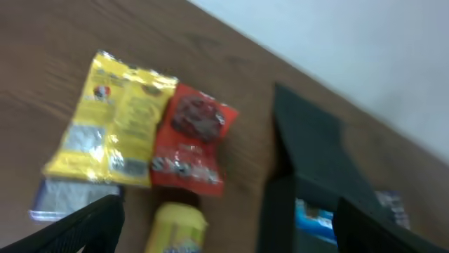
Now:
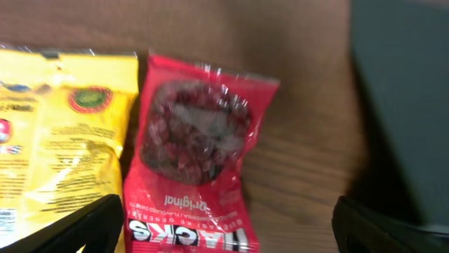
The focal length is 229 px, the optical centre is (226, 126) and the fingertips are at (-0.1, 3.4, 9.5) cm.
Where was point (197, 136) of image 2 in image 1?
[200, 122]
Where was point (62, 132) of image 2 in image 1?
[137, 100]
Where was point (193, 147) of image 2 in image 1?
[197, 126]
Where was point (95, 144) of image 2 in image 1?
[152, 110]
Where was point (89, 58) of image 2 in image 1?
[151, 73]
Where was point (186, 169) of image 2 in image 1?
[193, 134]
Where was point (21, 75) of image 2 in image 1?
[116, 71]
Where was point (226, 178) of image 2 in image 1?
[210, 147]
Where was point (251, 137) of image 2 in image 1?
[223, 132]
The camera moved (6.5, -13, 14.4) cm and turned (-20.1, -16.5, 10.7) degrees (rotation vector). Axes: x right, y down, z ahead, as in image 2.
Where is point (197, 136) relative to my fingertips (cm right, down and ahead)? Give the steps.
Match in image 1: (200, 122)
Lens distortion: small
Without the rotation = (200, 122) rotated by (20.1, 16.5, -10.7) degrees = (259, 36)
Parallax in y = 36 - 136 = -100 px
Pixels from centre = 36 - 126 = -90 px
Depth = (focal length * move down - pixels from centre * move ahead) / parallax = (229 * (-13) - (-90) * 14.4) / (-100) = (-2977 - (-1296)) / (-100) = -1681 / (-100) = 16.8 cm
Right of the camera = (x - centre x) * depth / focal length = (197 - 226) * 16.8 / 229 = -2.1 cm
Down from the camera = (y - centre y) * depth / focal length = (136 - 126) * 16.8 / 229 = 0.7 cm
From the fingertips = (right, down, depth) - fingertips = (-2.1, 0.7, 16.8) - (-0.1, 3.4, 9.5) = (-2.0, -2.7, 7.3) cm
Between the fingers? no
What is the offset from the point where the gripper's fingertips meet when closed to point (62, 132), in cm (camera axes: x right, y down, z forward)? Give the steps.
Match in image 1: (137, 100)
Lens distortion: small
Without the rotation = (137, 100) rotated by (20.1, 16.5, -10.7) degrees = (192, 29)
Parallax in x = 192 - 62 = 130 px
Pixels from centre = 192 - 226 = -34 px
Depth = (focal length * move right - pixels from centre * move ahead) / parallax = (229 * 6.5 - (-34) * 14.4) / 130 = (1488.5 - (-489.6)) / 130 = 1978.1 / 130 = 15.2 cm
Right of the camera ~ -11.1 cm
Down from the camera ~ 0.4 cm
From the fingertips = (right, down, depth) - fingertips = (-11.1, 0.4, 15.2) - (-0.1, 3.4, 9.5) = (-11.0, -3.0, 5.7) cm
Between the fingers? no
